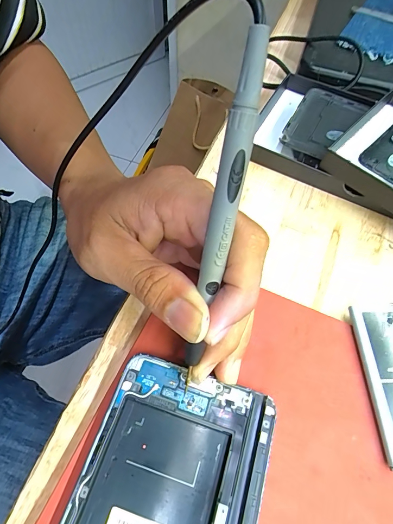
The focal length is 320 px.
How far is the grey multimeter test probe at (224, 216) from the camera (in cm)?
12.1
